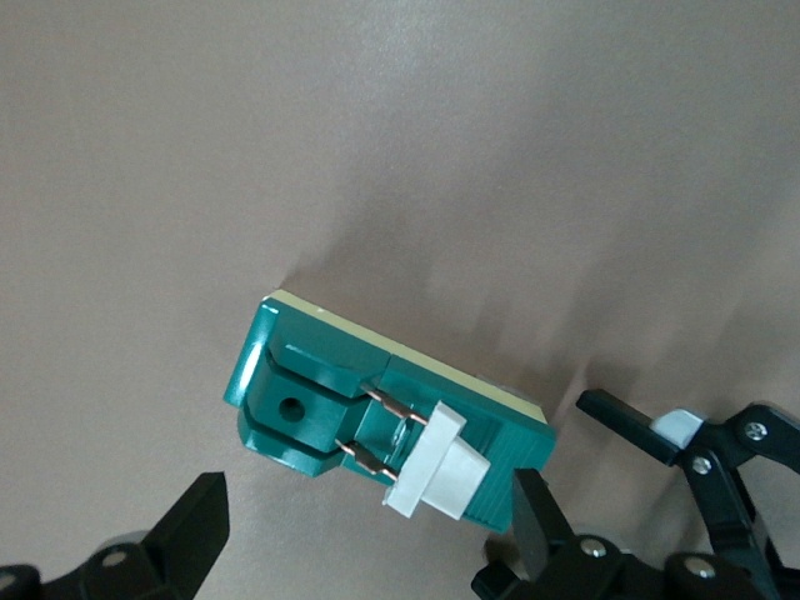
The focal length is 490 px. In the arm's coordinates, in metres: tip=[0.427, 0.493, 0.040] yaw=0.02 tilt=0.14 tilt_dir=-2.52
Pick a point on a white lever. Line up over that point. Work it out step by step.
White lever: pixel (438, 470)
Where the gripper would land: (371, 475)
Offset right in the picture ≈ 0.022 m
Offset up in the picture ≈ 0.006 m
Picture right, in the arm's axes = (cos(yaw), sin(yaw)) = (cos(0.02), sin(0.02)) = (1.000, 0.020)
Picture up, in the arm's axes = (-sin(yaw), cos(yaw)) = (-0.020, 1.000)
Move = offset right * picture right + offset up * picture up = 0.022 * (1.000, 0.020) + 0.006 * (-0.020, 1.000) = (0.022, 0.006) m
Goal = tip + move = (0.427, 0.493) + (0.022, 0.006) = (0.449, 0.499) m
Length of the move = sqrt(0.022^2 + 0.006^2) = 0.023 m
Already lined up (within 0.02 m)? 0.023 >= 0.02, so no
